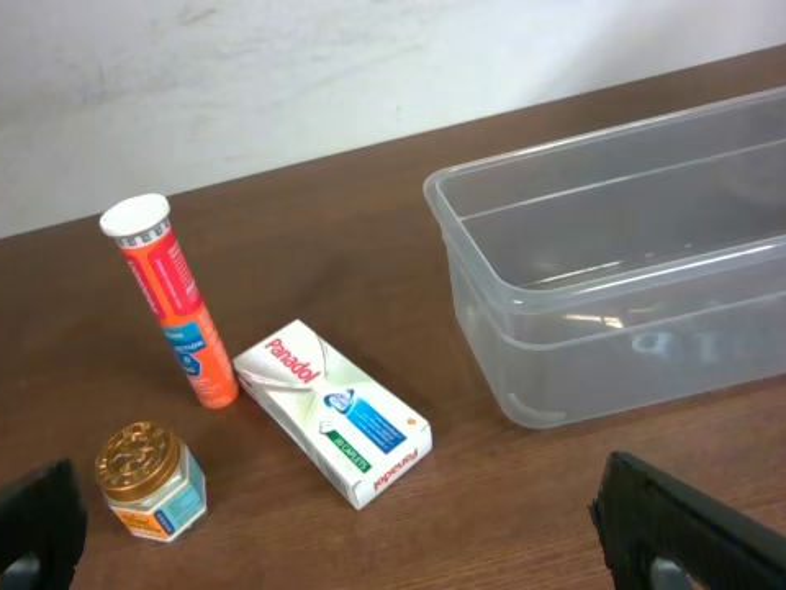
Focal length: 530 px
Should the camera pan right to bring the slim orange tube to the centre of the shot? -> no
Turning the picture 90 degrees anticlockwise into portrait, which half would hold the slim orange tube, the bottom or top? -> bottom
